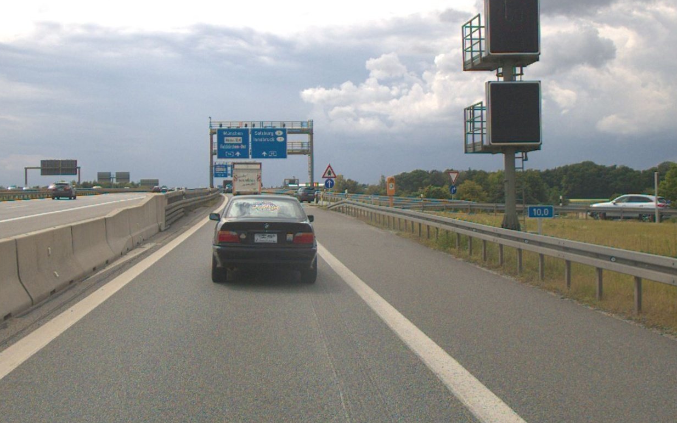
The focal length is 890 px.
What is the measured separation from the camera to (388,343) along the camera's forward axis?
8.81 metres

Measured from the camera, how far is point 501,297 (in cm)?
1295

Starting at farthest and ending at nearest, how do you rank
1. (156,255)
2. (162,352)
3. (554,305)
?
(156,255) > (554,305) > (162,352)

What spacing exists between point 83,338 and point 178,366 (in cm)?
167

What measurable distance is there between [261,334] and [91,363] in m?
2.13

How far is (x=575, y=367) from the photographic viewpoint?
7.89 meters

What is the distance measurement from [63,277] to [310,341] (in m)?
5.41

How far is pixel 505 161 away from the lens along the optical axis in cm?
2388

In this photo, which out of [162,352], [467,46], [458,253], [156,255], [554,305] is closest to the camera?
[162,352]

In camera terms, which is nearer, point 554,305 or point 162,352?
point 162,352

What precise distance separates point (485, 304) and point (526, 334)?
8.06ft

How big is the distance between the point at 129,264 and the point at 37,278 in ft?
17.4

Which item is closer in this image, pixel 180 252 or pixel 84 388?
pixel 84 388

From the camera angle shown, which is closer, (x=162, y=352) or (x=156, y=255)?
(x=162, y=352)

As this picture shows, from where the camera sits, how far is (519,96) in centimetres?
2366

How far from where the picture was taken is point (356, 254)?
20338 mm

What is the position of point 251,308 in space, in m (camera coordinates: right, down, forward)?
(-1.10, 1.15, 11.11)

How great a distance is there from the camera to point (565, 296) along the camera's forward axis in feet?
44.5

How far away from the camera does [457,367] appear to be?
7.68 metres

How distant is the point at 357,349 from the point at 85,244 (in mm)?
8212

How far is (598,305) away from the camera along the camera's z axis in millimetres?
12575

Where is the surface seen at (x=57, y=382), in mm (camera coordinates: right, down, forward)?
(-2165, 1253, 6730)

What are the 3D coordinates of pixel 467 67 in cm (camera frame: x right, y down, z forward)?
(368, -394, 2563)
